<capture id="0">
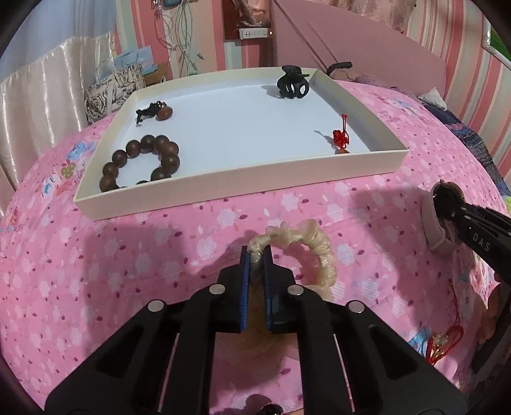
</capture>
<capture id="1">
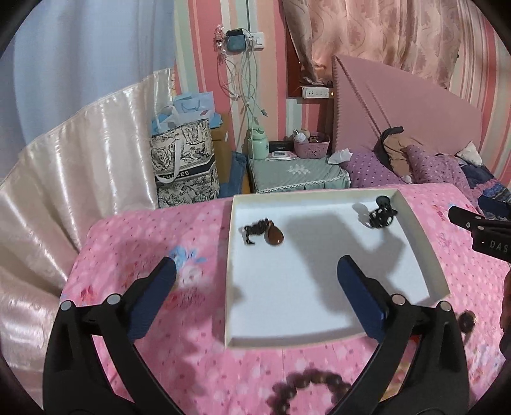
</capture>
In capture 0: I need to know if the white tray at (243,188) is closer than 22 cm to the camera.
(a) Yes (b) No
(a) Yes
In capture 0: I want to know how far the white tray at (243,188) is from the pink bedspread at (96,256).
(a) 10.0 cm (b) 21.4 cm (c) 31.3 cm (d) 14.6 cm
(d) 14.6 cm
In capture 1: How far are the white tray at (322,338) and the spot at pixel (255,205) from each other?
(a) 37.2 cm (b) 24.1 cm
(b) 24.1 cm
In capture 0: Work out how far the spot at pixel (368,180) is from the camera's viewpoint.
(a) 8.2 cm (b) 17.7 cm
(b) 17.7 cm
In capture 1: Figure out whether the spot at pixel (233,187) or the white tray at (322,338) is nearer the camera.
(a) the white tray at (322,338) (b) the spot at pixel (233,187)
(a) the white tray at (322,338)
